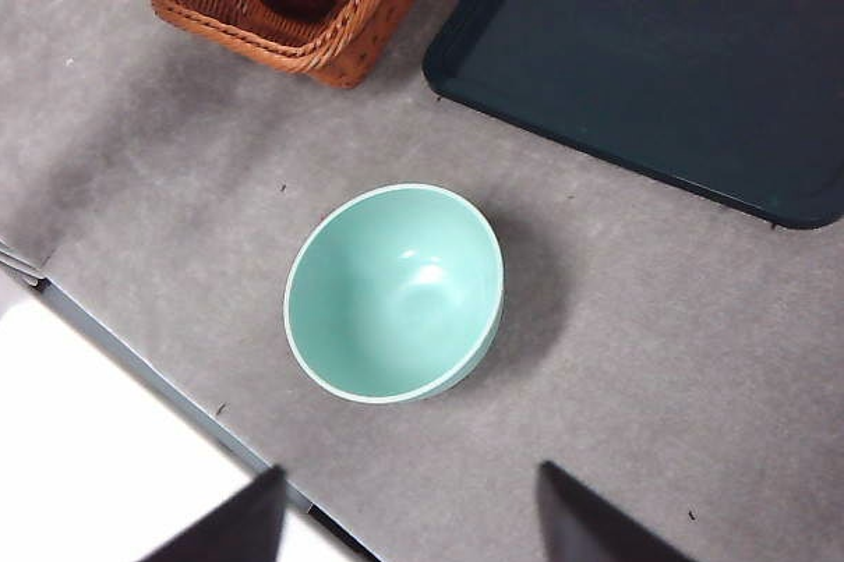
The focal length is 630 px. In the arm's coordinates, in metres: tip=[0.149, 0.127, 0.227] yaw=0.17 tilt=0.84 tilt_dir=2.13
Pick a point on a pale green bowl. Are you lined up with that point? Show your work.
Pale green bowl: pixel (392, 306)
Spot straight below the gripper: (574, 552)
Gap right in the image ~ -0.092 m
Gap up in the image ~ 0.139 m
Image right, in the arm's axes = (cos(yaw), sin(yaw)) = (cos(0.17), sin(0.17)) = (0.986, 0.169)
Image up, in the arm's axes = (-sin(yaw), cos(yaw)) = (-0.169, 0.986)
Move = gap right * image right + gap up * image up = -0.092 * (0.986, 0.169) + 0.139 * (-0.169, 0.986) = (-0.114, 0.122) m
Goal = tip + move = (0.149, 0.127) + (-0.114, 0.122) = (0.035, 0.249) m
Distance to move = sqrt((-0.114)**2 + 0.122**2) = 0.167 m
Lined up (within 0.02 m)? 0.167 >= 0.02, so no
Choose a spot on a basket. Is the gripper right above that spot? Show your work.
Basket: pixel (336, 49)
Spot straight below the gripper: (574, 552)
Gap right in the image ~ -0.105 m
Gap up in the image ~ 0.285 m
Image right, in the arm's axes = (cos(yaw), sin(yaw)) = (cos(0.17), sin(0.17)) = (0.986, 0.169)
Image up, in the arm's axes = (-sin(yaw), cos(yaw)) = (-0.169, 0.986)
Move = gap right * image right + gap up * image up = -0.105 * (0.986, 0.169) + 0.285 * (-0.169, 0.986) = (-0.152, 0.263) m
Goal = tip + move = (0.149, 0.127) + (-0.152, 0.263) = (-0.003, 0.390) m
Distance to move = sqrt((-0.152)**2 + 0.263**2) = 0.304 m
Lined up (within 0.02 m)? 0.304 >= 0.02, so no
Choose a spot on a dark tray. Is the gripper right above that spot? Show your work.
Dark tray: pixel (712, 96)
Spot straight below the gripper: (574, 552)
Gap right in the image ~ 0.096 m
Gap up in the image ~ 0.234 m
Image right, in the arm's axes = (cos(yaw), sin(yaw)) = (cos(0.17), sin(0.17)) = (0.986, 0.169)
Image up, in the arm's axes = (-sin(yaw), cos(yaw)) = (-0.169, 0.986)
Move = gap right * image right + gap up * image up = 0.096 * (0.986, 0.169) + 0.234 * (-0.169, 0.986) = (0.055, 0.247) m
Goal = tip + move = (0.149, 0.127) + (0.055, 0.247) = (0.204, 0.374) m
Distance to move = sqrt(0.055**2 + 0.247**2) = 0.253 m
Lined up (within 0.02 m)? 0.253 >= 0.02, so no
